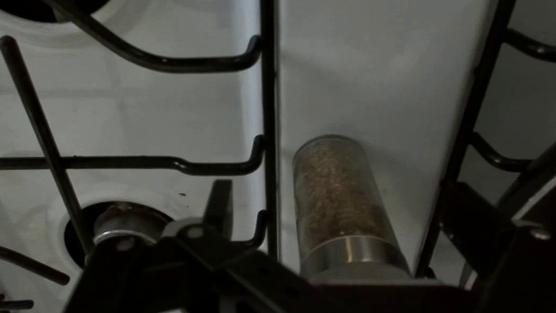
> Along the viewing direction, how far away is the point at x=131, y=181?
approx. 26.9 centimetres
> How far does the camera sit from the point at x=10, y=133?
approx. 24.7 centimetres
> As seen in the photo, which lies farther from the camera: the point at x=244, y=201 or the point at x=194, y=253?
the point at x=244, y=201
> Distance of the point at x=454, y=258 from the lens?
approx. 28.4 centimetres
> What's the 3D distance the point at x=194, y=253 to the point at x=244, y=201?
approx. 16.8 centimetres
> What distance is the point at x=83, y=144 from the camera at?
approx. 25.2 centimetres
